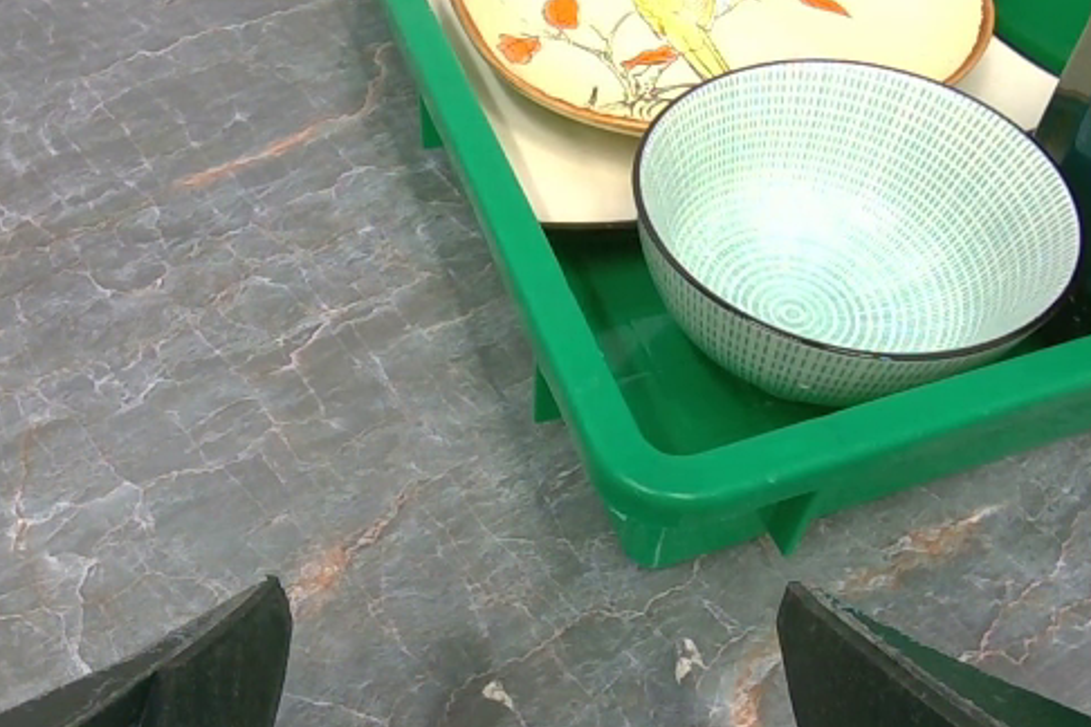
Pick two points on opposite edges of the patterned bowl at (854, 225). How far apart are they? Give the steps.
Actual size: about 11.0 cm
Edge pixels: (651, 275), (1054, 167)
Apparent size = sqrt((1054 - 651)^2 + (275 - 167)^2) = 417 px
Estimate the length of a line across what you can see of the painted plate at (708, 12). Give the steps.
Actual size: about 17.8 cm
Edge pixels: (472, 39), (988, 39)
Apparent size = 988 - 472 = 516 px
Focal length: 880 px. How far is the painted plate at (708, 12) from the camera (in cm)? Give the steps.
Distance from the camera = focal length * actual size / apparent size = 880 * 17.8 / 516 = 30.4 cm
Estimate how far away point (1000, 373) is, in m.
0.188
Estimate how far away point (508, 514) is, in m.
0.240
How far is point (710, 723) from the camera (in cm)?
21.0
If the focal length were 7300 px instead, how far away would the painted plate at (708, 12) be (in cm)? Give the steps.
Distance from the camera = focal length * actual size / apparent size = 7300 * 17.8 / 516 = 251.8 cm
